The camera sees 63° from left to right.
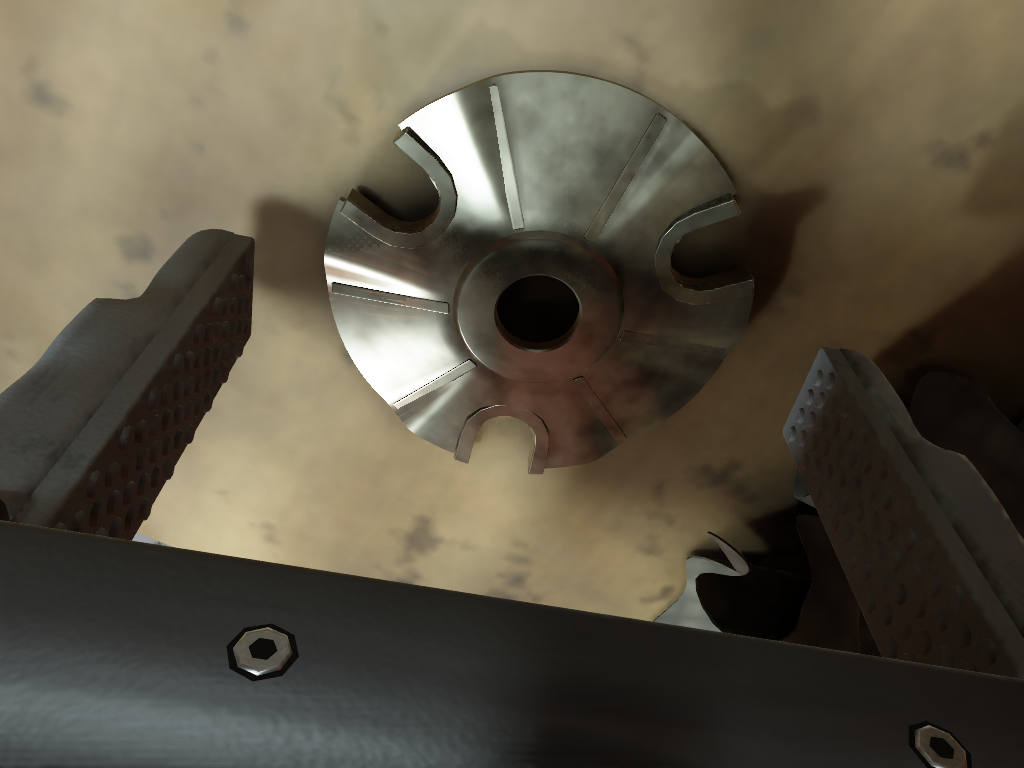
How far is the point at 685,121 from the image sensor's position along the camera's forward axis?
0.493 feet

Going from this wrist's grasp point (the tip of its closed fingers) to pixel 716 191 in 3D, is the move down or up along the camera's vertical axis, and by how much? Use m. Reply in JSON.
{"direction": "up", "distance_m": 0.027}

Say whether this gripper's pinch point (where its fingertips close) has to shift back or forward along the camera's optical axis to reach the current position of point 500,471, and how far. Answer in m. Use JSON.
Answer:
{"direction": "forward", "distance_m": 0.041}

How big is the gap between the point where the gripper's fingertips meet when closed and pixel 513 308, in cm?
2.0

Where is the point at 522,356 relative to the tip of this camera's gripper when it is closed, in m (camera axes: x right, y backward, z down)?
(-0.002, -0.011, 0.003)

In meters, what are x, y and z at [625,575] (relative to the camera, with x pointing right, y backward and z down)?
(0.029, -0.211, 0.048)

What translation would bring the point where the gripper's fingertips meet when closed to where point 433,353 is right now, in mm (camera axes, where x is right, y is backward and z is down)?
(-20, -15, 2)

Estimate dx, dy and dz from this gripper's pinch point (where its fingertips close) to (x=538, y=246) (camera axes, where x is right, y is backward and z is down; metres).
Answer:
(0.001, 0.001, -0.017)

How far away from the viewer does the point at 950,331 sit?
17.2 centimetres

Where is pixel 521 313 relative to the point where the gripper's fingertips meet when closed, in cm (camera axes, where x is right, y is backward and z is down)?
(-0.2, -1.9, -0.6)

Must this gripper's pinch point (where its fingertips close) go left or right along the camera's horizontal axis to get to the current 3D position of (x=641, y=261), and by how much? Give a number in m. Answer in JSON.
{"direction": "right", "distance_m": 0.020}

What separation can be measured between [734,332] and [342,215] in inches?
3.14

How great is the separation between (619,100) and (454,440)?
78 millimetres

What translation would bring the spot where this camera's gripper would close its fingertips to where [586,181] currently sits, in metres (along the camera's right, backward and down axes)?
(0.009, 0.003, -0.028)

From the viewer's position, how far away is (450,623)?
2.50 inches

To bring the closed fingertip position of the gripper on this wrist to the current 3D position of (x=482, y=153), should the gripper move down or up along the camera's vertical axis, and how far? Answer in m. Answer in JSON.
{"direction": "up", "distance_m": 0.032}

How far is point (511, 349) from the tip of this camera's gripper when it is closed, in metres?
0.01

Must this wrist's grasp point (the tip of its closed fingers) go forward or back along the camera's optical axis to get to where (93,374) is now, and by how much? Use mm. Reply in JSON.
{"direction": "back", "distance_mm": 52}

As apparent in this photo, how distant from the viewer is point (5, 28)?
144mm

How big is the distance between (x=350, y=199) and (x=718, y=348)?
0.258 ft
